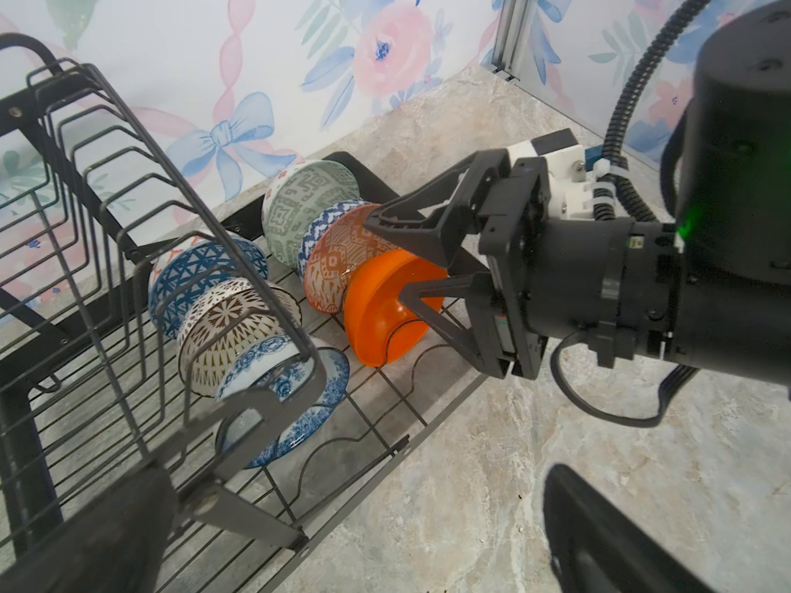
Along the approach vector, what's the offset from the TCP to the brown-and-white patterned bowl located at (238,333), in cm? 20.0 centimetres.
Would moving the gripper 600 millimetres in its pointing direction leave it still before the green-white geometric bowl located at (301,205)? no
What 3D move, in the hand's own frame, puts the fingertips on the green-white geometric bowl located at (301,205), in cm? In gripper coordinates, the offset from the fingertips to the green-white geometric bowl located at (301,205) is 5.1 centimetres left, 3.1 centimetres down and 30.0 centimetres forward.
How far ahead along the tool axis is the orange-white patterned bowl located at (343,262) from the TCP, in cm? I'd say 24.3 centimetres.
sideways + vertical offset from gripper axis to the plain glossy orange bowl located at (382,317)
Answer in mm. In gripper coordinates, pointing the fingers straight at the plain glossy orange bowl located at (382,317) calls for a shift of 26 millimetres right and 108 millimetres down.
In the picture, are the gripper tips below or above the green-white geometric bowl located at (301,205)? The gripper tips appear below the green-white geometric bowl located at (301,205) in the picture.
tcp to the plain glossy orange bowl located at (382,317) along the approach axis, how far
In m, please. It's 0.232 metres.
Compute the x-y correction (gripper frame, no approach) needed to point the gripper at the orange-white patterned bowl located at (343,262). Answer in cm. The alignment correction needed for the orange-white patterned bowl located at (343,262) in the end effector's frame is 0.9 centimetres left and 6.1 centimetres down.
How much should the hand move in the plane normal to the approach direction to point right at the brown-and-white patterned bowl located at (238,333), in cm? To line the gripper up with the brown-and-white patterned bowl located at (238,333) in its own frame, it should move 9.5 centimetres left and 10.0 centimetres down.
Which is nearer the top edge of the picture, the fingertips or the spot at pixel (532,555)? The fingertips are closer to the top edge than the spot at pixel (532,555).
